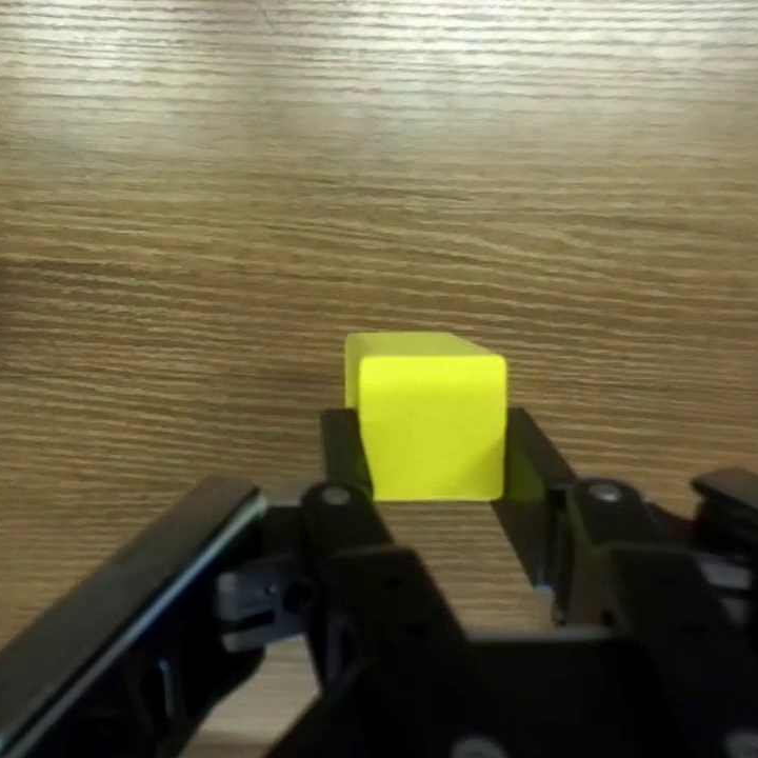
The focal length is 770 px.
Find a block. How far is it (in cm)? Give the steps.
Position in the image: (425, 380)
Endpoints: (358, 417), (506, 415)
Size in the image = √((506 − 358)² + (417 − 415)²) = 148 px
Actual size ≈ 3.0 cm
Depth = focal length × actual size / size in the image = 770 × 3.0 / 148 = 15.6 cm
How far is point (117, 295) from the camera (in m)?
0.265
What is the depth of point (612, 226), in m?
0.261
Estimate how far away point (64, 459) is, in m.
0.275
